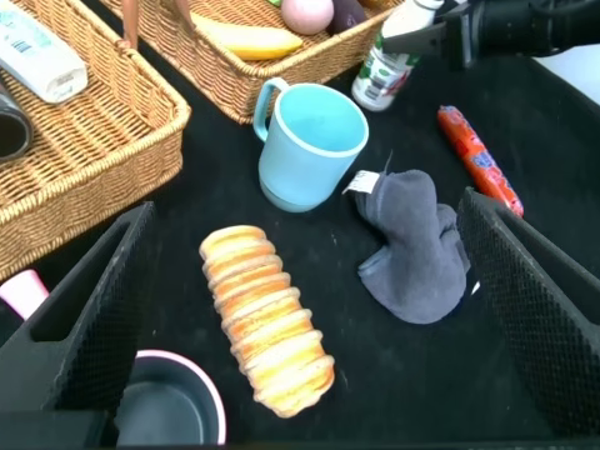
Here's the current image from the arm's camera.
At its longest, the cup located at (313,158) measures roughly 11cm.
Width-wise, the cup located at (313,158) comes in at 8cm.
